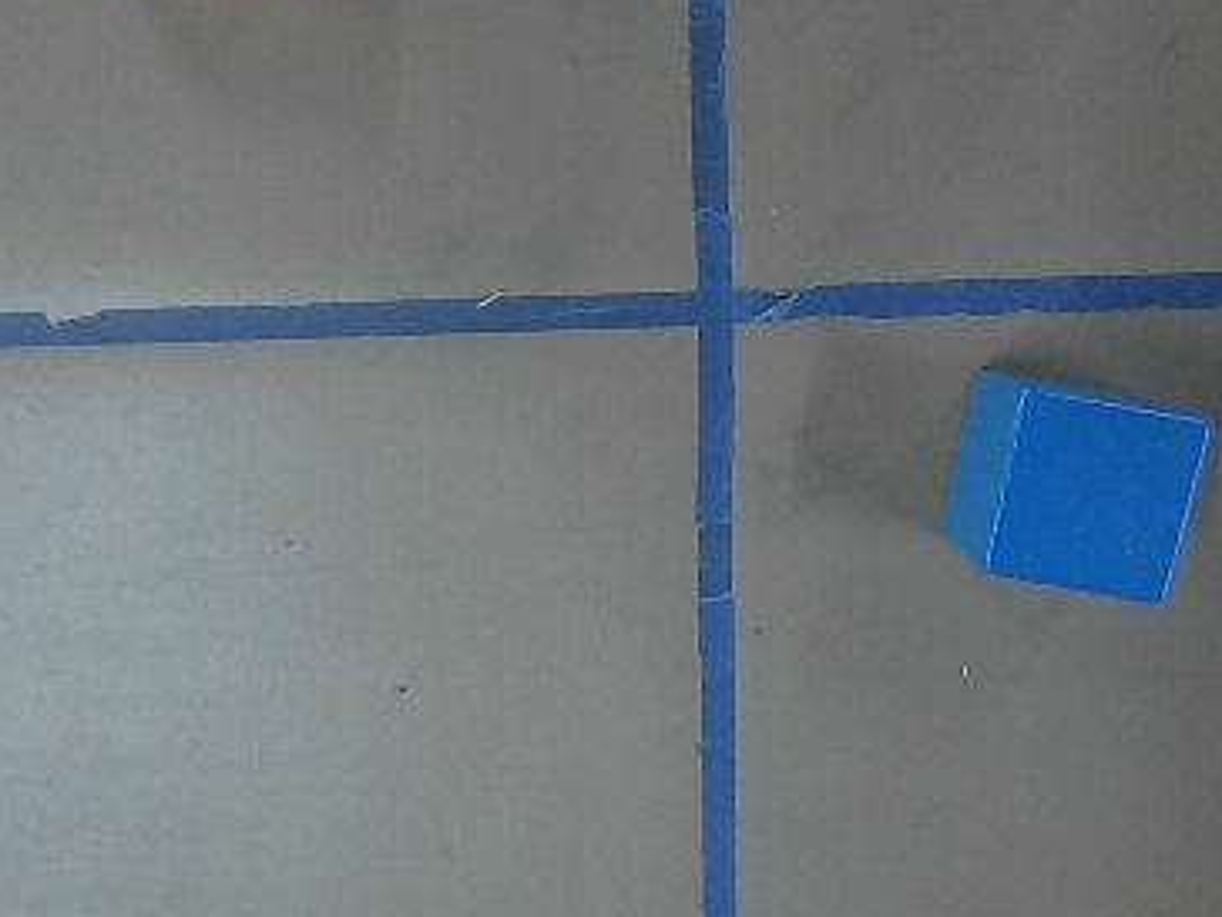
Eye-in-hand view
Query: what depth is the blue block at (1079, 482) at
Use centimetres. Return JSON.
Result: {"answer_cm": 39.4}
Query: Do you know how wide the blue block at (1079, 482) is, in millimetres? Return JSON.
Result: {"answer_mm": 60}
